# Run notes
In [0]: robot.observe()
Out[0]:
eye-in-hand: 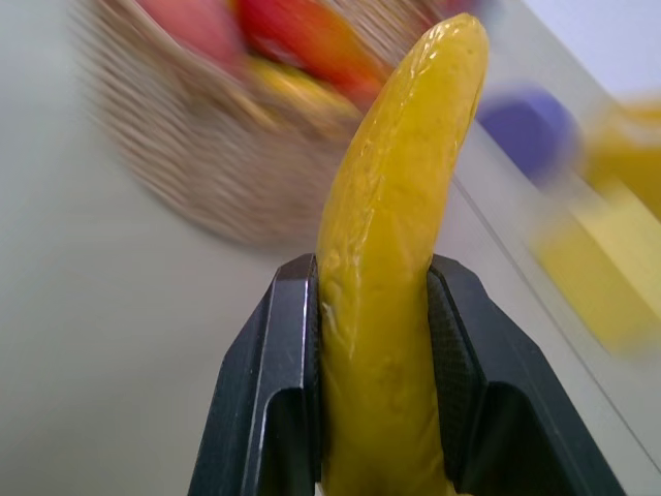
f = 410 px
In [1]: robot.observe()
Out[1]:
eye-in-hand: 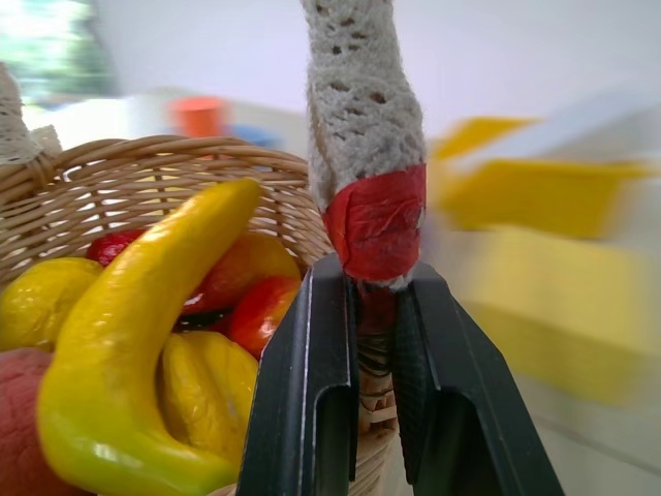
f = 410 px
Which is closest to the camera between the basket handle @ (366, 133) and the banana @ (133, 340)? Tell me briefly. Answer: Should be the basket handle.
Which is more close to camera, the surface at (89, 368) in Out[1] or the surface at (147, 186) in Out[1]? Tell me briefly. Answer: The surface at (89, 368) in Out[1] is closer.
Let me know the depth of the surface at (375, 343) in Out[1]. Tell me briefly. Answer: The camera is 7.7 cm from the surface at (375, 343) in Out[1].
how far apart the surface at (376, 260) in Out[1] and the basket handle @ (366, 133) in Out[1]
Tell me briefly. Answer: Straight line: 2.1 cm.
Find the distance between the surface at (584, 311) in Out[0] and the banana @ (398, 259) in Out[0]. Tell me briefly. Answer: I get 28.9 cm.
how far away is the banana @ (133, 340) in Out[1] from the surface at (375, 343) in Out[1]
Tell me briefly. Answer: ~10.0 cm
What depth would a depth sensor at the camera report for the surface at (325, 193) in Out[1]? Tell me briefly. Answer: The camera is 6.7 cm from the surface at (325, 193) in Out[1].
